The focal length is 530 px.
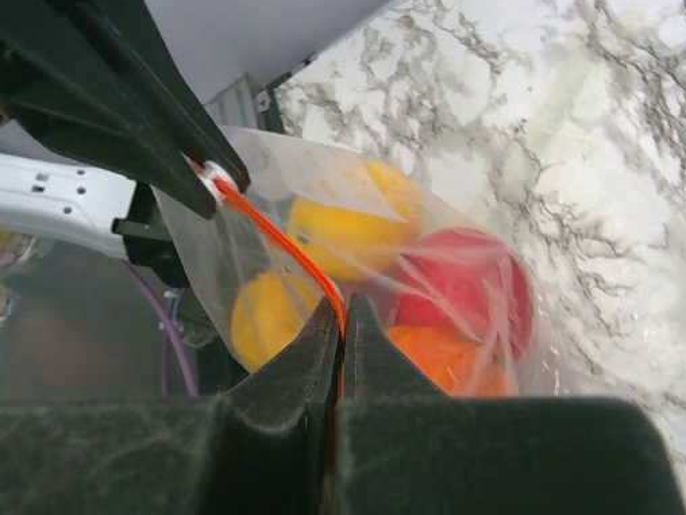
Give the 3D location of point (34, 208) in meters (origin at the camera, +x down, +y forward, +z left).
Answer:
(-0.036, 0.403, 0.229)

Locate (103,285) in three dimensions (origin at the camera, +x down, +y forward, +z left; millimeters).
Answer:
(35, 674, 297)

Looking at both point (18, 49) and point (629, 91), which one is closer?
point (18, 49)

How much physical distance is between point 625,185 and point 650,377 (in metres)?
0.137

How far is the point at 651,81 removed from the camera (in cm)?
38.8

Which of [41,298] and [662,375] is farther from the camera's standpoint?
[41,298]

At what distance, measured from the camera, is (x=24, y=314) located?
753 mm

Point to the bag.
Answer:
(381, 261)

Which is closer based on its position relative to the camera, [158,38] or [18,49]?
[18,49]

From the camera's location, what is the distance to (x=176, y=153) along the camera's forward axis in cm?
17.8

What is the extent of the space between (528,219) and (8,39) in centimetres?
34.7

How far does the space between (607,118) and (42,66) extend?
38.4 cm

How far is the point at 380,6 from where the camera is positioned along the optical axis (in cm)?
65.0

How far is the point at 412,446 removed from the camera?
32 millimetres

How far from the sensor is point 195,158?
0.186 meters

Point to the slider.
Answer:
[216, 175]

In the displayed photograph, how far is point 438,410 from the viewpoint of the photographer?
34 mm

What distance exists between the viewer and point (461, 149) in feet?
1.515

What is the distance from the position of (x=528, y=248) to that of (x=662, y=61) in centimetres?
18.0
